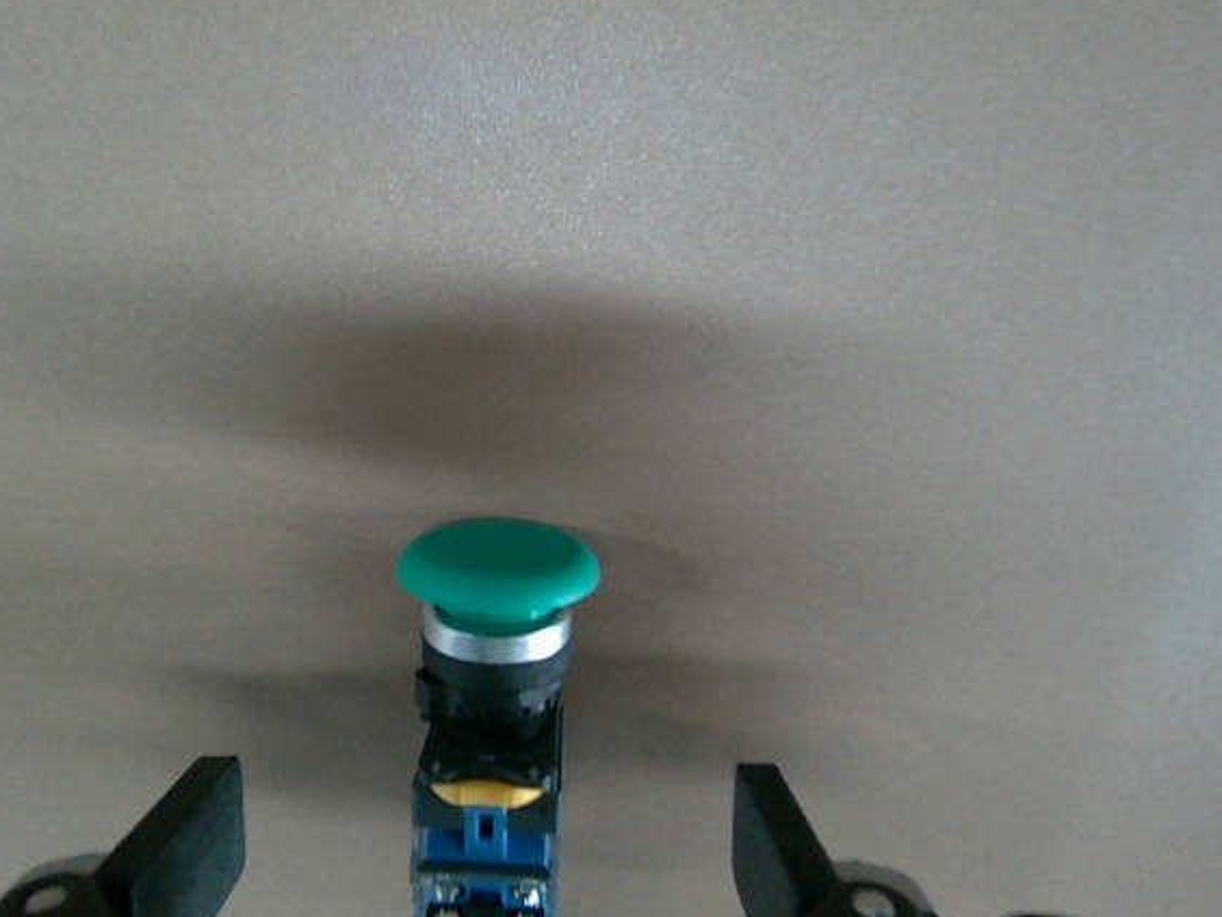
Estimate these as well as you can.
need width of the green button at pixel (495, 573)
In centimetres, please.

3.8 centimetres

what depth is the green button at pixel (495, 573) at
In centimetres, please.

15.9 centimetres

